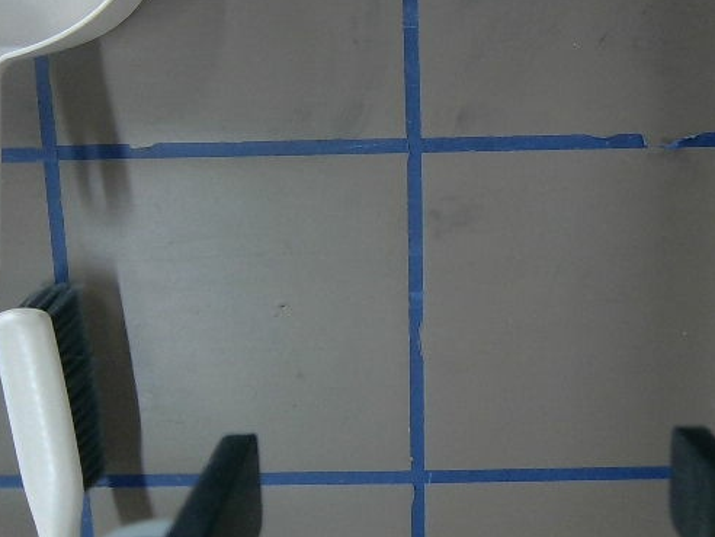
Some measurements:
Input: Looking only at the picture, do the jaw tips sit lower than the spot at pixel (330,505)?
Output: No.
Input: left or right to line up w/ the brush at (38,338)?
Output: Left.
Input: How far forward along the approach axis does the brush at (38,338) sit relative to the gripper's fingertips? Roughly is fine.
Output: 10 in.
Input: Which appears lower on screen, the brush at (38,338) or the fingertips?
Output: The fingertips.
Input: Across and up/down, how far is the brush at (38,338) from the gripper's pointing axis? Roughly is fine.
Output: Left 10 in; down 2 in.
